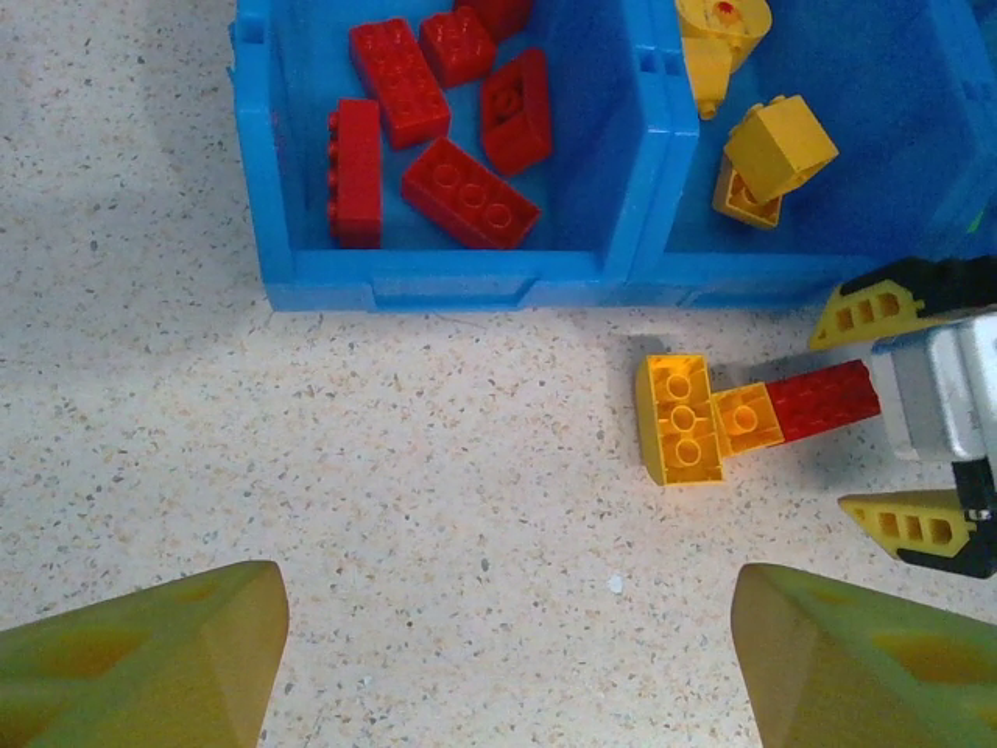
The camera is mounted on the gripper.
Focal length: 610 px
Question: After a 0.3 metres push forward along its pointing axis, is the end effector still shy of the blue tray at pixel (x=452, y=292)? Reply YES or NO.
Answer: NO

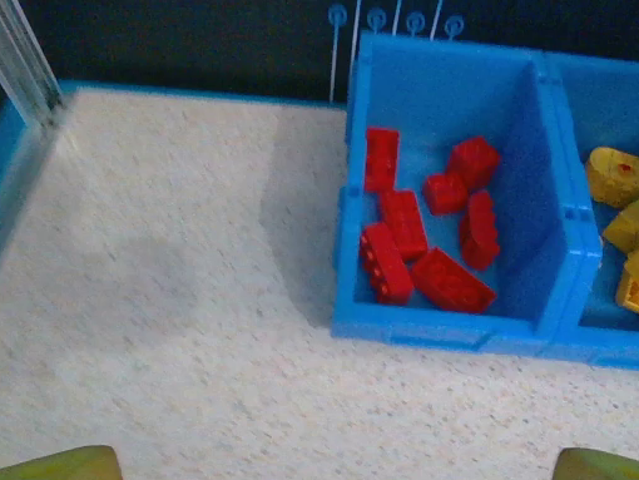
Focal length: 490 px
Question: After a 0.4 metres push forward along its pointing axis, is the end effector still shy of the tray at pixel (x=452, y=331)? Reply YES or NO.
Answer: NO

